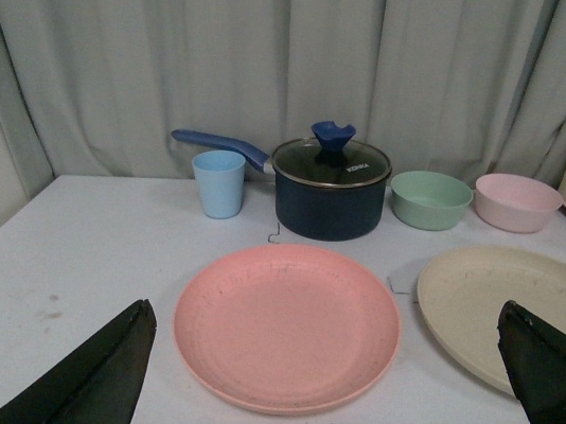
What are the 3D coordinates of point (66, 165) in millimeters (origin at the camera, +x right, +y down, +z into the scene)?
(-374, -79, 723)

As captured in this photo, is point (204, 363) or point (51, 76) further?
point (51, 76)

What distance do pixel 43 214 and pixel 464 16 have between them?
2.175 feet

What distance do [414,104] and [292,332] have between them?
392 millimetres

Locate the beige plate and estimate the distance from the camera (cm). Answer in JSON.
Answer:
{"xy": [518, 279], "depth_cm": 51.3}

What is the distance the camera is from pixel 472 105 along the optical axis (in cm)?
64.4

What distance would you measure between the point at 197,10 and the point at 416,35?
0.965 ft

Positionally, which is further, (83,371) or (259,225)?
(259,225)

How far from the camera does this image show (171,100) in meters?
0.643

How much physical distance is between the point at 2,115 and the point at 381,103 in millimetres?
549

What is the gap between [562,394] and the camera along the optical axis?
0.080 metres

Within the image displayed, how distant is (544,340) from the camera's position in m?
0.084

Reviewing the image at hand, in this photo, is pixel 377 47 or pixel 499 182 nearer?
pixel 377 47

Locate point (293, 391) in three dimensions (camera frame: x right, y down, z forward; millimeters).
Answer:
(9, 159, 373)

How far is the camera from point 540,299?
19.01 inches

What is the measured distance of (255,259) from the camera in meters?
0.510

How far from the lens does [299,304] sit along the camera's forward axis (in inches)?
18.43

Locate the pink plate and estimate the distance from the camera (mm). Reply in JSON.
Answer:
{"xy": [288, 325], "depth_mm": 441}

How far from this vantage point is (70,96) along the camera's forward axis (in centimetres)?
63.9
